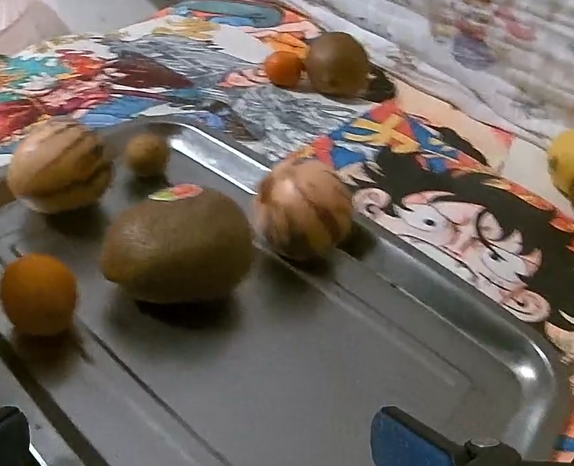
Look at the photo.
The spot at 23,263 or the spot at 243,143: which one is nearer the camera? spot at 23,263
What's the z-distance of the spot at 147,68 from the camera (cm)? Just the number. 42.1
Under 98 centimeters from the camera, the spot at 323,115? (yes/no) yes
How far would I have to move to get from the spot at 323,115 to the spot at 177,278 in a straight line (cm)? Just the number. 24.1
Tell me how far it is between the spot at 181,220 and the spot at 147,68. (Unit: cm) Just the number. 25.6
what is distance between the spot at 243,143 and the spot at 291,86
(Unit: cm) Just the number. 11.2
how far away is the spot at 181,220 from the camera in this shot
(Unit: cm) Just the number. 21.4
